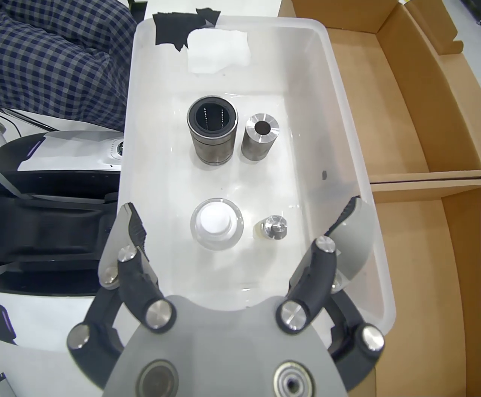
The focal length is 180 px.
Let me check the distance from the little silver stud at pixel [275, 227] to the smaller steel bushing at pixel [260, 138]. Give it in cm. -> The distance is about 9.8 cm.
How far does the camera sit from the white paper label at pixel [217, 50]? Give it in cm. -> It's roughly 20.3 cm from the lens.
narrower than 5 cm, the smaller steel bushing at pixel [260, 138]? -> Yes.
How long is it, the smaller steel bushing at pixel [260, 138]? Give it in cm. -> It's 6.0 cm long.
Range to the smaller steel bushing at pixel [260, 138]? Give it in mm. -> About 198 mm.
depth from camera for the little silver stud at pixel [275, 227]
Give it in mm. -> Its depth is about 177 mm.
